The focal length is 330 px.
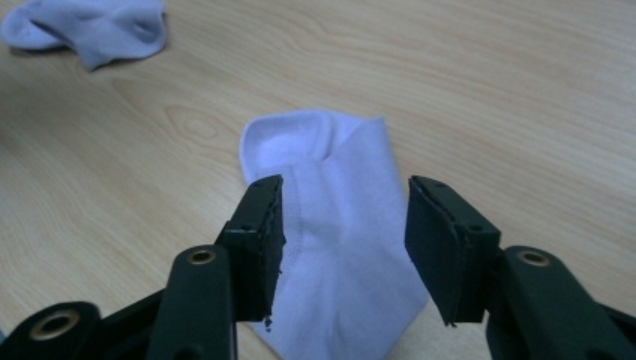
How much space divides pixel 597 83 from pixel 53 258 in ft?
1.042

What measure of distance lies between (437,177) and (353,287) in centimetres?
7.2

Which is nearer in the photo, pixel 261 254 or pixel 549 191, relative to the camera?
pixel 261 254

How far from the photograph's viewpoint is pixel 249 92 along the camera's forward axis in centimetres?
21.2

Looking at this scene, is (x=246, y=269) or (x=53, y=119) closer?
(x=246, y=269)

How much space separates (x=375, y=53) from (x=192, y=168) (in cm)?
14.4

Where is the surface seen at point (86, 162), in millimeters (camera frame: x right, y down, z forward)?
(-135, -10, 190)

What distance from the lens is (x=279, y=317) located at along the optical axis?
13.5 centimetres

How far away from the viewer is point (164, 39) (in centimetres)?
24.3

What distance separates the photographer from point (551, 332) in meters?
0.048

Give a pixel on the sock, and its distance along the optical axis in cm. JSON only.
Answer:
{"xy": [338, 225], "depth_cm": 15.5}

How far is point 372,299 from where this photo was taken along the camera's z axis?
0.448ft

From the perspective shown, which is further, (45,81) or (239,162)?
(45,81)

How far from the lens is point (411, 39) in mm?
231

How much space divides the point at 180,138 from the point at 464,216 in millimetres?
170

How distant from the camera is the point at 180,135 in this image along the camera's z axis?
7.71 inches

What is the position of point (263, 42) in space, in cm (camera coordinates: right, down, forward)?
(-4.0, -10.1, 24.0)

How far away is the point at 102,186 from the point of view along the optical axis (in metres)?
0.179
